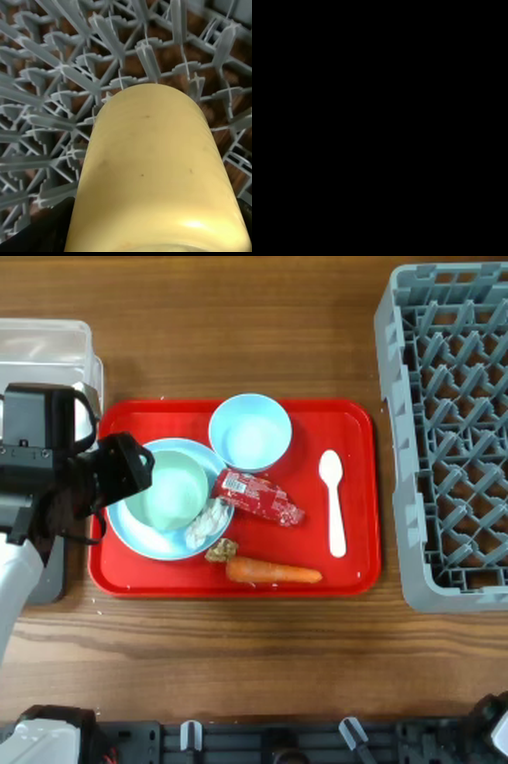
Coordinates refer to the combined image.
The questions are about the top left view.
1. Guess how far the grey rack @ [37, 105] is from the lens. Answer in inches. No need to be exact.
12
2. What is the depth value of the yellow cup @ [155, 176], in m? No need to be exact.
0.07
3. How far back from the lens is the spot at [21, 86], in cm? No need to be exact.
32
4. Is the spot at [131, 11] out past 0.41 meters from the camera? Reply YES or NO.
NO
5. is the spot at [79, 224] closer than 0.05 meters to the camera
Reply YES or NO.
NO
